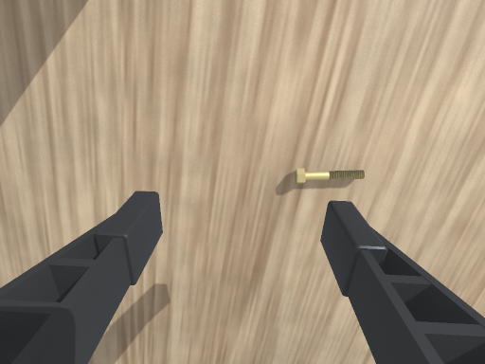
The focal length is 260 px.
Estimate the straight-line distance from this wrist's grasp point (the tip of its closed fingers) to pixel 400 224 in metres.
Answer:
0.140

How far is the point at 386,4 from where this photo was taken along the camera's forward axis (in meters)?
0.139

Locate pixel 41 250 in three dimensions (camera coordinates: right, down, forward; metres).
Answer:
(-0.157, 0.053, 0.202)

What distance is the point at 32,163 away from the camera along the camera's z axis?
0.581 feet

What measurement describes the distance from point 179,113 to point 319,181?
0.103 m

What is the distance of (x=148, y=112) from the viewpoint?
16.3 centimetres

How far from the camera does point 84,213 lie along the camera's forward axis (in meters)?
0.189

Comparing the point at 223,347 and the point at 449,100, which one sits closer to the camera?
the point at 449,100

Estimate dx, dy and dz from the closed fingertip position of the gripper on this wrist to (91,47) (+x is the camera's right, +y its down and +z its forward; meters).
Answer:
(-0.089, -0.094, 0.046)

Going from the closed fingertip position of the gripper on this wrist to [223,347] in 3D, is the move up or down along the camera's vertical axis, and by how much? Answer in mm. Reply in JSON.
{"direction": "down", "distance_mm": 135}

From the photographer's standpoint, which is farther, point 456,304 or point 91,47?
point 91,47

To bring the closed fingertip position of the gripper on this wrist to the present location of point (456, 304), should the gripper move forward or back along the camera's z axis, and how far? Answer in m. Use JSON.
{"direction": "back", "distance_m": 0.046}

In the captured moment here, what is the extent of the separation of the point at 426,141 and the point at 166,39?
6.77 inches

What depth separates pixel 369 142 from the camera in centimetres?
16.5

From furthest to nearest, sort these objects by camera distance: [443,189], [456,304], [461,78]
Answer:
1. [443,189]
2. [461,78]
3. [456,304]

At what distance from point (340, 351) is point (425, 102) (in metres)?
0.214

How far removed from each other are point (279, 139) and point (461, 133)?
0.373 feet

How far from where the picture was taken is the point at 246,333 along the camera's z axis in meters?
0.226

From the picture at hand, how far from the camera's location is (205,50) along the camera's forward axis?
15.0 centimetres

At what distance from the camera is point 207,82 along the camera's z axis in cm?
15.6

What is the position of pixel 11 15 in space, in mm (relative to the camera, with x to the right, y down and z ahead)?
(-132, -95, 147)

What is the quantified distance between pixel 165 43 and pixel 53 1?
0.212 feet

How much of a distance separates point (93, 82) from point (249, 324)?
0.218 m

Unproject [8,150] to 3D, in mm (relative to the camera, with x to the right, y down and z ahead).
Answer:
(-159, -22, 174)

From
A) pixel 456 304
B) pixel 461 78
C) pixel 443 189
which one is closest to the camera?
pixel 456 304

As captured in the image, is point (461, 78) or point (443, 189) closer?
point (461, 78)

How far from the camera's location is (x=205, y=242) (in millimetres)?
195
